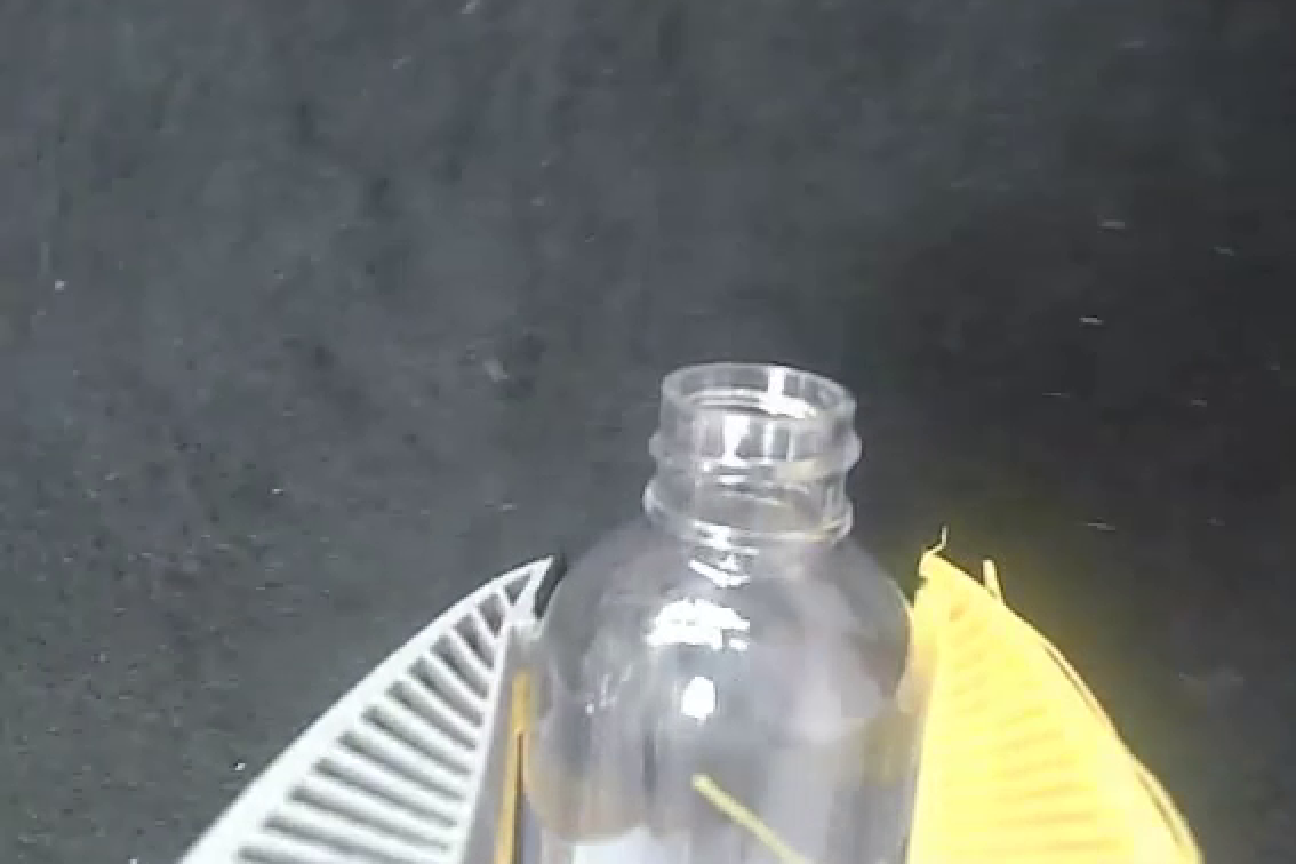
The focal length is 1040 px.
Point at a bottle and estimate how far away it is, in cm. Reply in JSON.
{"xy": [723, 734], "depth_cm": 10.0}
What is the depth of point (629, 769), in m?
0.103
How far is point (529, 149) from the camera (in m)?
0.141
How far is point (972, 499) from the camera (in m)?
0.151
